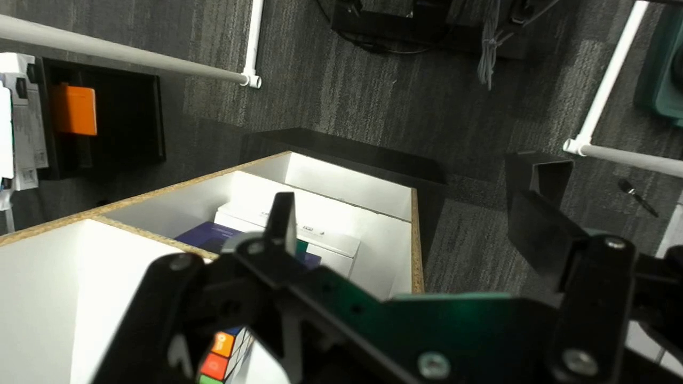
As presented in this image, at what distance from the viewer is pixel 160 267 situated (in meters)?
0.10

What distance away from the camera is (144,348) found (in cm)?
7.7

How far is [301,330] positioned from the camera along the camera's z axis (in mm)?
98

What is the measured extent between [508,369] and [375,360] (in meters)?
0.03

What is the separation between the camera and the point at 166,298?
0.297ft

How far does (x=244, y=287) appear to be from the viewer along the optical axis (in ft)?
0.37

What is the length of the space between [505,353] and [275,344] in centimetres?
5.9

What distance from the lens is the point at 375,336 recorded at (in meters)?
0.07

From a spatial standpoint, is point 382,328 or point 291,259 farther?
point 291,259

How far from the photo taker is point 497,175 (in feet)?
4.40

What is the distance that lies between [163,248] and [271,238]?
0.937 ft

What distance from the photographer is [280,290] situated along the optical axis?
9.4 centimetres

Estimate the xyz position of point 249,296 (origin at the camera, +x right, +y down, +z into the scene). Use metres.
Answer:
(-0.027, 0.030, 0.114)

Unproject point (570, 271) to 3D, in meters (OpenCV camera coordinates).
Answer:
(0.072, 0.025, 0.124)

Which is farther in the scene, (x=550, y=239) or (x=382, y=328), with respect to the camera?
(x=550, y=239)

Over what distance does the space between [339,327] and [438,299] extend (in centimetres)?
3.0

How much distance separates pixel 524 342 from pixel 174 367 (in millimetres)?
69

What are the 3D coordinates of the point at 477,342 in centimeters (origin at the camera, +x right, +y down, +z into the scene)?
(2.8, 3.1, 8.1)

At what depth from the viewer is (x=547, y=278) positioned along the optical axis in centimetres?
13.5

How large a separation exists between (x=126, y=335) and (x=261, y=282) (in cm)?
3.4
